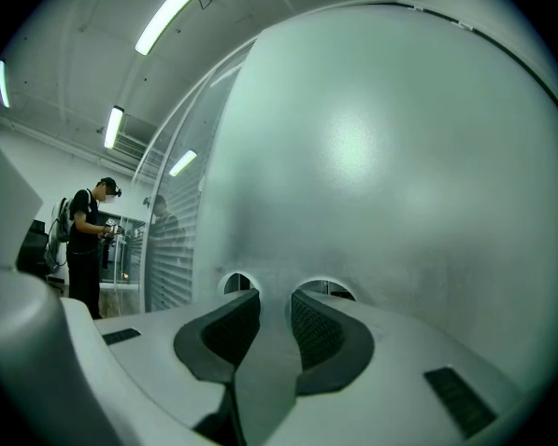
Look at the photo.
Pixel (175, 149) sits 44.9 centimeters from the camera.
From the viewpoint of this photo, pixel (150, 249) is 37.3 centimeters away.
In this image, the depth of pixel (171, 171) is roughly 40.5 centimeters.
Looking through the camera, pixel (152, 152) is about 109.8 centimeters away.
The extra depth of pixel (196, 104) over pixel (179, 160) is 12.5 centimeters.
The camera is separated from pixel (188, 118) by 49.6 centimeters.
